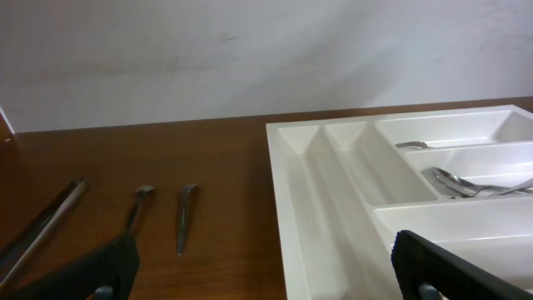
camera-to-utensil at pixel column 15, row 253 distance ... 307 millimetres
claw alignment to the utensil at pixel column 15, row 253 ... left by 288 millimetres, then down by 169 millimetres
